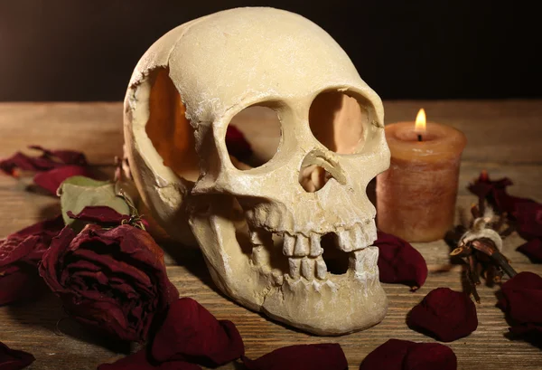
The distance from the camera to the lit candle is 0.663 metres.
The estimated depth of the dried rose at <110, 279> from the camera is 0.564 metres.
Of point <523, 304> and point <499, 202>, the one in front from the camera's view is point <523, 304>.
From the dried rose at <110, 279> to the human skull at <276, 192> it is 0.091 metres.
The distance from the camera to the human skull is 0.585 metres.
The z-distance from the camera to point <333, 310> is 0.587 metres.
